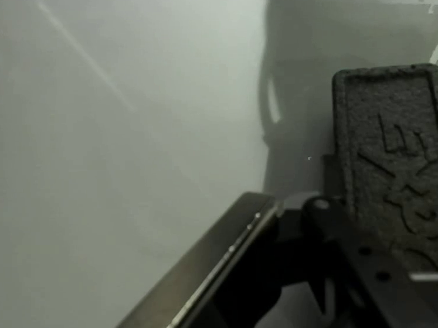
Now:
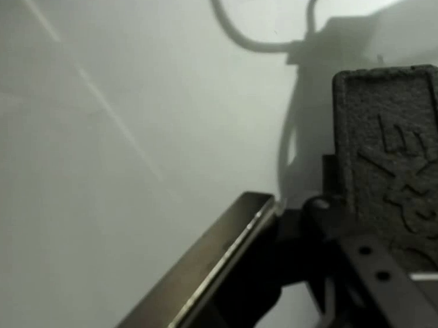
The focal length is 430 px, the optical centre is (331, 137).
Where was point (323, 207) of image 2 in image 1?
on the gripper
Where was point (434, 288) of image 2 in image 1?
on the gripper
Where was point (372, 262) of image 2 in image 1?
on the gripper
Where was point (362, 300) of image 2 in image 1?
on the gripper
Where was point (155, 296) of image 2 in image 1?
on the gripper
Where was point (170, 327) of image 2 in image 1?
on the gripper
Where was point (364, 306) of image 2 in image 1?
on the gripper
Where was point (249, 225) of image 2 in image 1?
on the gripper
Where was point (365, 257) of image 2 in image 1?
on the gripper
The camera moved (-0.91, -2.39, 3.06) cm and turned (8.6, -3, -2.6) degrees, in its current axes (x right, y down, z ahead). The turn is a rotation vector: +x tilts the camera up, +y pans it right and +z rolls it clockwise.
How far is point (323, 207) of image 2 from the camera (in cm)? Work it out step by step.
Same point in image 1: it moves with the camera, so can't triangulate
Estimated depth: about 12.2 cm
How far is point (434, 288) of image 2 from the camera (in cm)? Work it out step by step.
Same point in image 1: it moves with the camera, so can't triangulate
Estimated depth: about 9.2 cm
